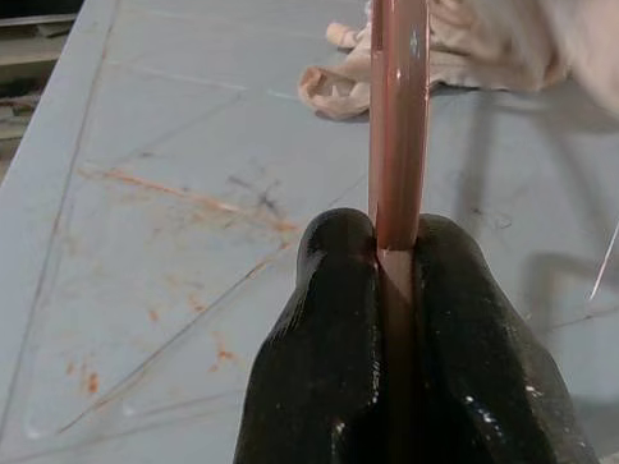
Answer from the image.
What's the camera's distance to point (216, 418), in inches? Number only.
6.2
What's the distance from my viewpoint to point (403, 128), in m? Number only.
0.077
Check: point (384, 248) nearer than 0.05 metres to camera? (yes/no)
No.
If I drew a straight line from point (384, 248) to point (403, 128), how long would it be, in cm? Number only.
1.9
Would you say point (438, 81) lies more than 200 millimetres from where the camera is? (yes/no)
Yes.
